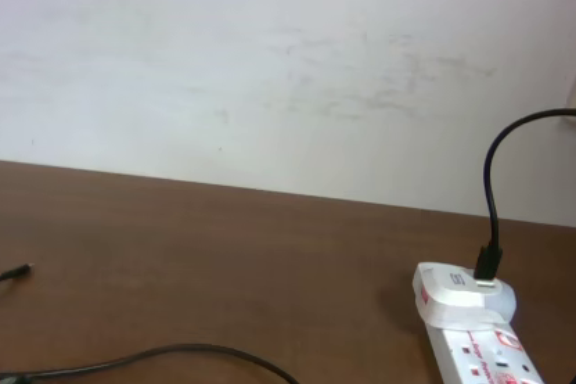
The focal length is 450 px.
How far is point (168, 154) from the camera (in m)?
0.620
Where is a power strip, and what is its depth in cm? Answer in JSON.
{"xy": [467, 307], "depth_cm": 34.5}
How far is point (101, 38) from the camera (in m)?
0.555
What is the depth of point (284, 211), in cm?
57.9
